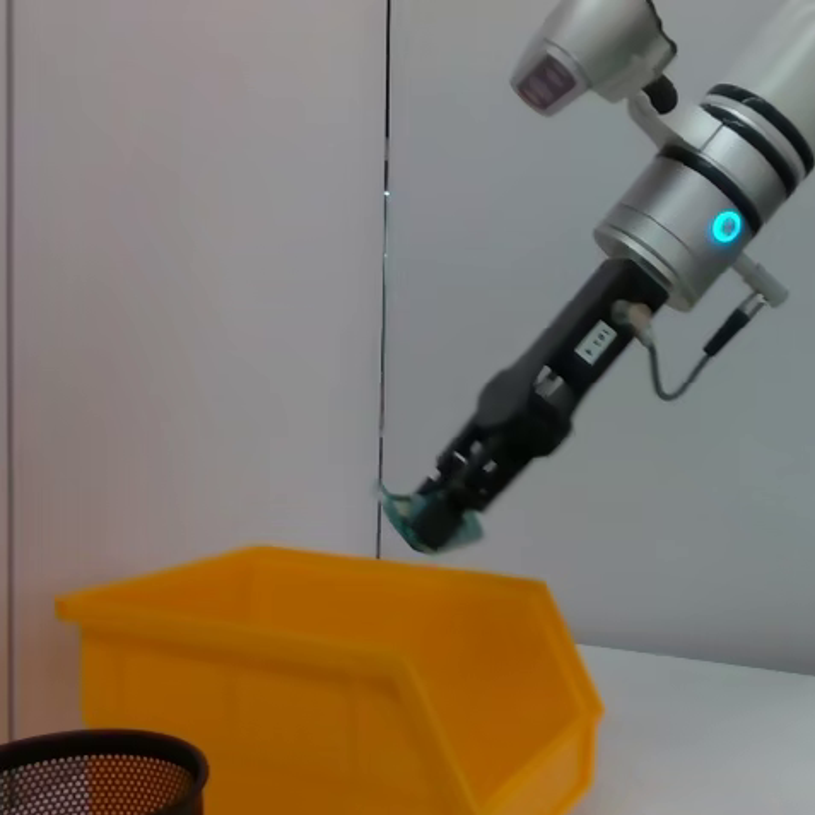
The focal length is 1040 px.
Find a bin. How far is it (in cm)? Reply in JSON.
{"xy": [344, 686], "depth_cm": 42.0}
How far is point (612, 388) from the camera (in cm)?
85.7
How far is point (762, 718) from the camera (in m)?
0.688
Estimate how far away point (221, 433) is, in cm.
68.4
